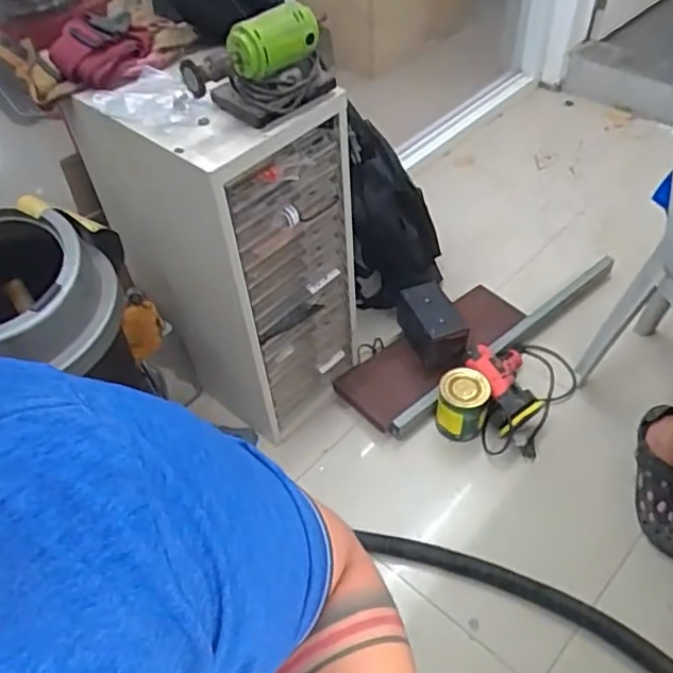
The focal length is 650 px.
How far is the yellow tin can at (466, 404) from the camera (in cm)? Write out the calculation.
Endpoints: (463, 367), (463, 442)
Actual span ≈ 16.1 cm
Apparent span = 442 - 367 = 75 px
Depth = focal length × actual span / apparent span = 650 × 16.1 / 75 = 139.5 cm
